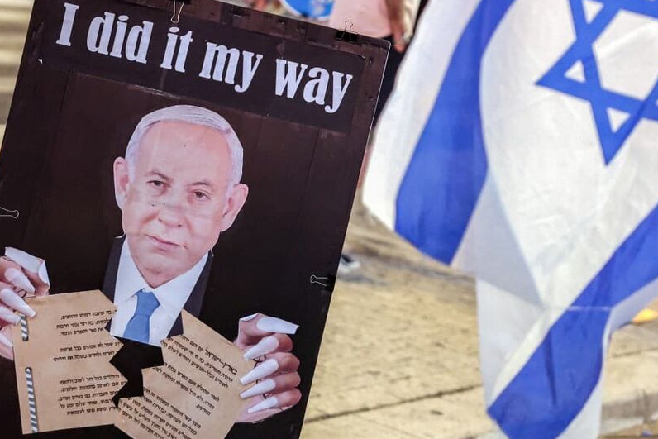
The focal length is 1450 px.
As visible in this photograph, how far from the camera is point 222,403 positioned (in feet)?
10.6

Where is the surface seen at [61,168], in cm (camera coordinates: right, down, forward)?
(-59, -11, 318)

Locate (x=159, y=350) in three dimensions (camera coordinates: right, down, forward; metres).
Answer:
(-0.38, 0.29, 3.21)

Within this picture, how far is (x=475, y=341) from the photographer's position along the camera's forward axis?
22.7ft

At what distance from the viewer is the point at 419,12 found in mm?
8418

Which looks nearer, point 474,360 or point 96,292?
point 96,292

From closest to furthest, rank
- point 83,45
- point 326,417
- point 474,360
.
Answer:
point 83,45 → point 326,417 → point 474,360

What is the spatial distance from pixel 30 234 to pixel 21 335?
0.22m

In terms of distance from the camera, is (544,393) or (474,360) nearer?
(544,393)

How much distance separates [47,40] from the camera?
3.16 meters

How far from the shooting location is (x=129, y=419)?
127 inches

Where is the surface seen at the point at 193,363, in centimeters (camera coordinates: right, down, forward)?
(-30, 32, 323)

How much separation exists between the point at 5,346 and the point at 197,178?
57cm

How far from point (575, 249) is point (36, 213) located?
50.4 inches

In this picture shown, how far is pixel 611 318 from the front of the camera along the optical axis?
3.52 meters

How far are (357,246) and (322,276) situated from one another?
5.02 meters

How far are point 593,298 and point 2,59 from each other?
8.82 metres

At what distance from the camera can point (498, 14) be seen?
3708mm

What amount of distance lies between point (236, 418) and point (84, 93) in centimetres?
80

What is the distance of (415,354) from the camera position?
21.5 ft

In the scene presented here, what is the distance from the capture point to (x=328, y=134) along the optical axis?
3.21m

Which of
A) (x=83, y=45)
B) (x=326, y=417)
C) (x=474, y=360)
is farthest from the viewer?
(x=474, y=360)
